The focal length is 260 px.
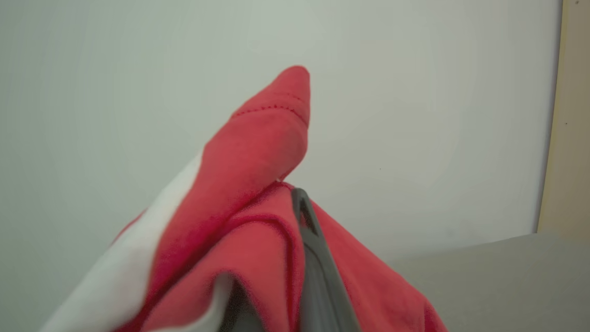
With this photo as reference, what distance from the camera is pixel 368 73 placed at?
736 mm

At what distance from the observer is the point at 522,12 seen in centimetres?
77.3

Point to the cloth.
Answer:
(253, 180)

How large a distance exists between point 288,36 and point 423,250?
31.45 inches

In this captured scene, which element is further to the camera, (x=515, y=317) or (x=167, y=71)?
(x=167, y=71)

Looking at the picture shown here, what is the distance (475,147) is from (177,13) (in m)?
0.958

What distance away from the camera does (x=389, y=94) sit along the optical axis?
751mm

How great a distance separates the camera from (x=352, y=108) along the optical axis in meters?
0.743

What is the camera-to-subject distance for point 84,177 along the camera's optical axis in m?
0.615

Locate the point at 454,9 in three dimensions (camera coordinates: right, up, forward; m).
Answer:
(0.463, 0.454, 0.737)

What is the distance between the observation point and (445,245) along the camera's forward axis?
33.71 inches

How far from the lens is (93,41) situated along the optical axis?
23.35 inches

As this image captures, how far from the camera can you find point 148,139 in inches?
25.37

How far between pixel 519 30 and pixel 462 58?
0.745ft

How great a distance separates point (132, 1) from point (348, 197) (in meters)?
0.759

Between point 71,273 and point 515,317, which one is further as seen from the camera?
point 71,273

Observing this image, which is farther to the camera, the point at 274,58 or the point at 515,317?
the point at 274,58

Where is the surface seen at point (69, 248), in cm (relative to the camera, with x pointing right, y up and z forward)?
(-58.7, -21.3, 61.9)
